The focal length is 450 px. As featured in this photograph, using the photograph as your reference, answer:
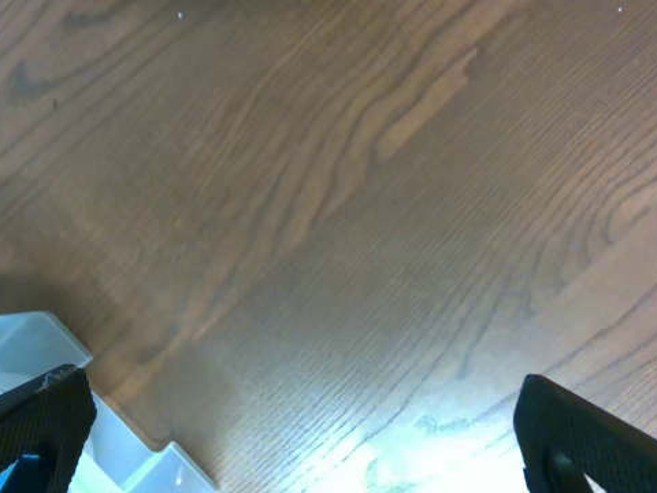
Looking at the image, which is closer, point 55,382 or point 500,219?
point 55,382

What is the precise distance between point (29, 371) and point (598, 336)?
447 millimetres

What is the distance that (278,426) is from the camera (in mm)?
386

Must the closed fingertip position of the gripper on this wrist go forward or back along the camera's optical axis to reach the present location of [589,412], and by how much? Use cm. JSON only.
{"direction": "back", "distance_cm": 1.9}

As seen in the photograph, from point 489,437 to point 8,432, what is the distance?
391 millimetres

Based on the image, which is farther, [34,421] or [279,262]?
[279,262]

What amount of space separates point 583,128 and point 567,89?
0.112 ft

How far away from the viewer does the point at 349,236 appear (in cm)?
38.0

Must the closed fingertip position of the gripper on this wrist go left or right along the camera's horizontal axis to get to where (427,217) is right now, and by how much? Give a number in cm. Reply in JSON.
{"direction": "right", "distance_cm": 8.9}

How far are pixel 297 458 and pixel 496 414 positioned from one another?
0.174 m

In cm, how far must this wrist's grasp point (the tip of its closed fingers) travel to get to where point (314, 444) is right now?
32.3

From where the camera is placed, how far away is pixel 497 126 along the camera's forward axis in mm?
377

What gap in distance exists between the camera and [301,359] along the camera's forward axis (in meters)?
0.384

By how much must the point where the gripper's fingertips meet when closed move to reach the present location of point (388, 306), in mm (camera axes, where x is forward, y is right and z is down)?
(288, 57, 16)

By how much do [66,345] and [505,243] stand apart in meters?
0.386

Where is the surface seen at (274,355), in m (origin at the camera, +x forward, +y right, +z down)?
(0.384, -0.048, 0.095)

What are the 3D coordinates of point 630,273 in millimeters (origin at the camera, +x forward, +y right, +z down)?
(382, 248, 22)

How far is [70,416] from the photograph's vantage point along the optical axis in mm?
89

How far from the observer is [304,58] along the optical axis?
1.231 feet

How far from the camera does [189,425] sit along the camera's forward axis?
38.6cm

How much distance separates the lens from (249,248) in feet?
1.249

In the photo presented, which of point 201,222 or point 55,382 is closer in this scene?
point 55,382

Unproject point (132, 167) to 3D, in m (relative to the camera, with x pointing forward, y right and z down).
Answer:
(0.379, -0.173, -0.069)

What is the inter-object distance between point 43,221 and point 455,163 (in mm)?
365

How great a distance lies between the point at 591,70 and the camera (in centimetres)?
37.6
